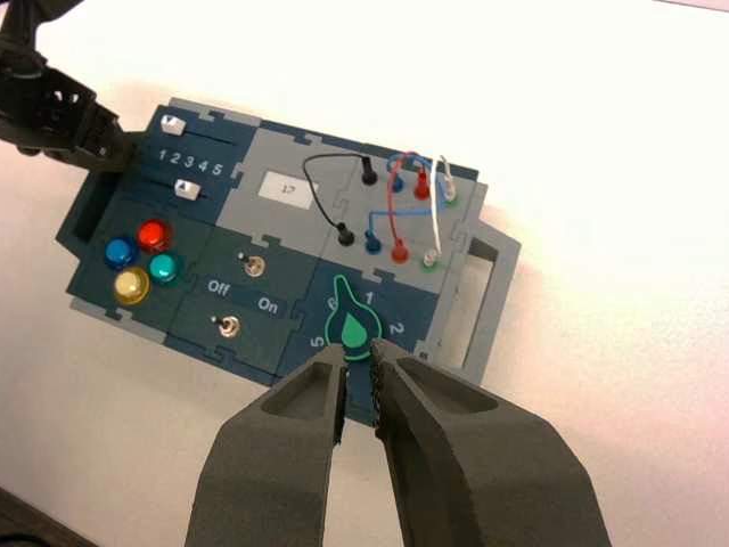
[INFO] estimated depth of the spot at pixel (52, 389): 18.6 inches
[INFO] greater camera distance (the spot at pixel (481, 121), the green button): The spot at pixel (481, 121)
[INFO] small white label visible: Yes
